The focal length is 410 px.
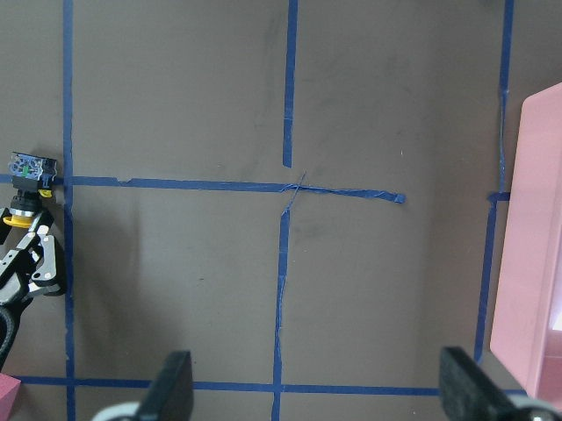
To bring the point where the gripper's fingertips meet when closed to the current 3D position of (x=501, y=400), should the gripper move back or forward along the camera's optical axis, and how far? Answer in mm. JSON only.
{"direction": "back", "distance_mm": 50}

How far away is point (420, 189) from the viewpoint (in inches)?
18.08

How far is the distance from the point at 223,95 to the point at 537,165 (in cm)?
33.4

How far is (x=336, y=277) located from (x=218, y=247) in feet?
0.458

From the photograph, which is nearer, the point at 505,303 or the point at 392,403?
the point at 505,303

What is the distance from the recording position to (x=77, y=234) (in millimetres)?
458

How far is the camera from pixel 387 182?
0.458 m

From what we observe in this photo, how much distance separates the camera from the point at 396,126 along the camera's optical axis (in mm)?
452

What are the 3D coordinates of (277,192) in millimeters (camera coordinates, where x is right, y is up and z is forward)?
(-6, 22, 457)

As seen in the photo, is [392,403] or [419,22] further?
[392,403]

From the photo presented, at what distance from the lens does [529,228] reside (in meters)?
0.417

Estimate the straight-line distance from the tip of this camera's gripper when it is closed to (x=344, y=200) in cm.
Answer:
31.2

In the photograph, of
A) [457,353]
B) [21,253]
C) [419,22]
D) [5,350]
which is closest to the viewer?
[457,353]

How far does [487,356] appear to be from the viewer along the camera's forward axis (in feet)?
1.576

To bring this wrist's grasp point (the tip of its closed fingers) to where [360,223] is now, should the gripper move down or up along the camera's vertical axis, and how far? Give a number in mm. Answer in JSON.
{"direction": "up", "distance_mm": 45}

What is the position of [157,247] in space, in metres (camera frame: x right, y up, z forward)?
(-0.141, -0.040, 0.461)

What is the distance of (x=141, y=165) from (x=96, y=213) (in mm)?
75

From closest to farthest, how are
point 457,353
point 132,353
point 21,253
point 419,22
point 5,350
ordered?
point 457,353 → point 5,350 → point 21,253 → point 419,22 → point 132,353

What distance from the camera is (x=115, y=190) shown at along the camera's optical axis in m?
0.454

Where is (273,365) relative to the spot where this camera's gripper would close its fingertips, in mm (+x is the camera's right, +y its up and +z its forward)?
(-22, -122, 316)

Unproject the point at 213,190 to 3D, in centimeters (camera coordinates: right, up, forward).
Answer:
(-7.6, 2.4, 45.6)

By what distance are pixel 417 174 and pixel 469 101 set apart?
3.87 inches

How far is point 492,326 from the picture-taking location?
0.476 m

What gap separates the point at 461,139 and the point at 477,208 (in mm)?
80

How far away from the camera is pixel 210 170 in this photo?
453 millimetres

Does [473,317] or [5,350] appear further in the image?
[473,317]

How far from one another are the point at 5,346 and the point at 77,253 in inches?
5.18
